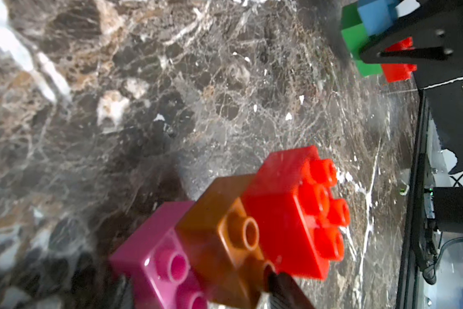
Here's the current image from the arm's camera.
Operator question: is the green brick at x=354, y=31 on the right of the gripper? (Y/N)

Y

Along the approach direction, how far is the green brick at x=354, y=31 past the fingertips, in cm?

20 centimeters

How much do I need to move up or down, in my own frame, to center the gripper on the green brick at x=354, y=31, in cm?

up: 5 centimeters

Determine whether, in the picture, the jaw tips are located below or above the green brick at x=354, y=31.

below

